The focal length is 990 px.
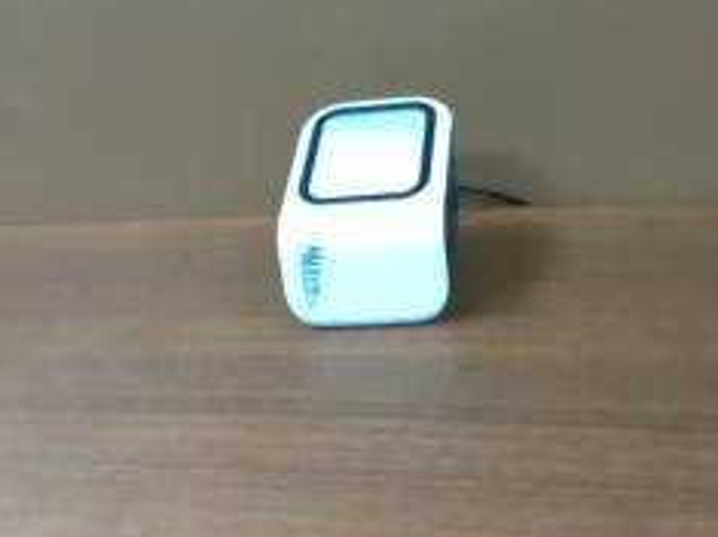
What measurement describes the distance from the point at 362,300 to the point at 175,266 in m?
0.170

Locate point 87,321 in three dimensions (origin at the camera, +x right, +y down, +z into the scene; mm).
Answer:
(-158, 31, 596)

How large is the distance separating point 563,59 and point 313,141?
0.159m

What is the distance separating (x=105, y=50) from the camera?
673 millimetres

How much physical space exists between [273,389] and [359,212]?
0.330ft

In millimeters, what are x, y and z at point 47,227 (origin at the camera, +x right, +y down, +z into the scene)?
(-227, -31, 745)

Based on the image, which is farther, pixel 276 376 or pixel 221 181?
pixel 221 181

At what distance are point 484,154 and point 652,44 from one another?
4.94 inches

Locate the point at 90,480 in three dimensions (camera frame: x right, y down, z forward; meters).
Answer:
(-0.118, 0.094, 0.450)

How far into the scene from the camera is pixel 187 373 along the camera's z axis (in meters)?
0.519

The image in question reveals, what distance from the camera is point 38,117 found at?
28.11 inches

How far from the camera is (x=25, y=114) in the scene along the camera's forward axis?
0.715 m

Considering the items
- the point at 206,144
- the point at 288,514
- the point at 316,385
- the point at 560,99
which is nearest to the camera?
the point at 288,514

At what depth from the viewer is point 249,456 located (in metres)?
0.445

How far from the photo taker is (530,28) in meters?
0.584

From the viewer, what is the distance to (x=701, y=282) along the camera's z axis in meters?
0.513

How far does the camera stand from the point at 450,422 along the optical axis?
0.440m

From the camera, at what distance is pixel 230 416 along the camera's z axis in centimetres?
47.6

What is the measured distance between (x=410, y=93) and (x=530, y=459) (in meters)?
0.291

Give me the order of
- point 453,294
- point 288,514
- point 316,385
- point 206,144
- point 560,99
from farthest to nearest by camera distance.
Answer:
point 206,144
point 560,99
point 453,294
point 316,385
point 288,514

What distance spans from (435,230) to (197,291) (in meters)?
0.173

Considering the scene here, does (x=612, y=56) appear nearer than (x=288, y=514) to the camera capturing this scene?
No

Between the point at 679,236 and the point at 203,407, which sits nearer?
the point at 203,407
